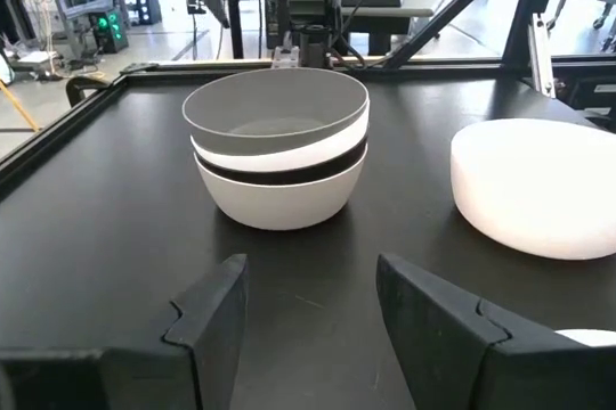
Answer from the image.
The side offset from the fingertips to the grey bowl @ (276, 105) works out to 0.6 inches to the left.
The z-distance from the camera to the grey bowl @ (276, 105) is 15.6 inches.
